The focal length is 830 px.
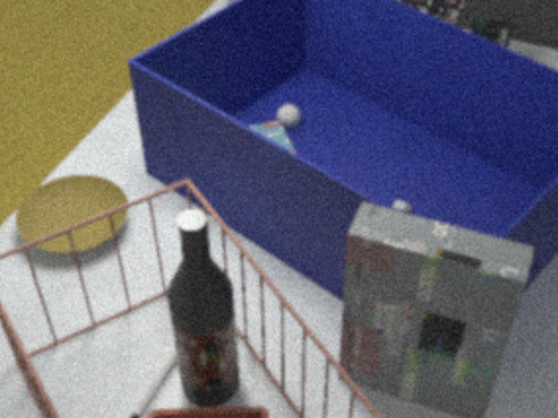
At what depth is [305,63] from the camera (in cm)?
156.6

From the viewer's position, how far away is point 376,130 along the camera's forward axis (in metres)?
1.44

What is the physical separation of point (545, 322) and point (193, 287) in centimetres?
52.5

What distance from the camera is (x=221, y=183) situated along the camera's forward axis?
1225 millimetres

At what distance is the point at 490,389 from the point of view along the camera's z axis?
97.5cm

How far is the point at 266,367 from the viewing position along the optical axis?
3.566 ft

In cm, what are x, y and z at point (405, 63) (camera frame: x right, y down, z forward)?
(21.3, -24.5, 139.0)

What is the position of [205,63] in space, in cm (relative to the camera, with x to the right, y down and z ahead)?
(-11.8, -23.4, 134.5)

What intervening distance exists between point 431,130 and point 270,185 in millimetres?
417

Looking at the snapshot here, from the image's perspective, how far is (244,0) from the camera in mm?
1345

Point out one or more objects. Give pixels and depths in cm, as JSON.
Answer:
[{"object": "bottle", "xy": [203, 318], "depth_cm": 92.6}, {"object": "box", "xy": [429, 309], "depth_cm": 92.0}]

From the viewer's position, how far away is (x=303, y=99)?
150.8 centimetres

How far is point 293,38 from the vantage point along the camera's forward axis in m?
1.50
